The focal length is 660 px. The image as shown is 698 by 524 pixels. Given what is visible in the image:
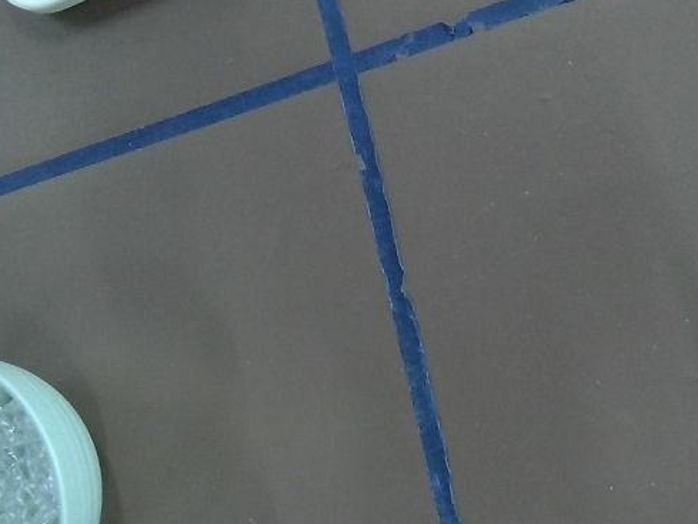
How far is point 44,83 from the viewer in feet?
1.145

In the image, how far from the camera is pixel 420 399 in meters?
0.285

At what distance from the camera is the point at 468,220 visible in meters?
0.282

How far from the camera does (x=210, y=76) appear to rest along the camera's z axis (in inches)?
12.63

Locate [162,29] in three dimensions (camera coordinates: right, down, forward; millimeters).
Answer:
(-92, -115, 330)

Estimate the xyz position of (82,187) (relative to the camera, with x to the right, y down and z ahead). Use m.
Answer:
(-0.135, -0.038, 0.340)

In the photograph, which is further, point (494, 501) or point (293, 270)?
point (293, 270)

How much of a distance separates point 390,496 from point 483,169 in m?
0.147

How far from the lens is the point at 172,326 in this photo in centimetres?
32.2

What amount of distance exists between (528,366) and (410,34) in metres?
0.153

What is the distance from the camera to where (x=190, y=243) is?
32.1cm

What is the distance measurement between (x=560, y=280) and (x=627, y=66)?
0.091 m

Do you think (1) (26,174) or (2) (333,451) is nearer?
(2) (333,451)

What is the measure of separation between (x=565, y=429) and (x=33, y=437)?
24.7cm

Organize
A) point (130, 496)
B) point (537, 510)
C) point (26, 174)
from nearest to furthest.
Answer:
point (537, 510) < point (130, 496) < point (26, 174)

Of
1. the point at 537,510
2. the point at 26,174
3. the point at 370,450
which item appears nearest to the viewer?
the point at 537,510

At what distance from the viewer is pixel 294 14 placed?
0.309 m

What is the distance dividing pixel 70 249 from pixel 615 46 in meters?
0.274

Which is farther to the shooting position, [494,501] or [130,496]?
[130,496]

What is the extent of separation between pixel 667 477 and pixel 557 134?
144mm

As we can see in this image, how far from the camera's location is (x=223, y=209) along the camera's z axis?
0.316 m

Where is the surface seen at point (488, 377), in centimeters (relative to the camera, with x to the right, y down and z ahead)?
(5.9, 4.9, 27.7)

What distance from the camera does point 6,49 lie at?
357 millimetres
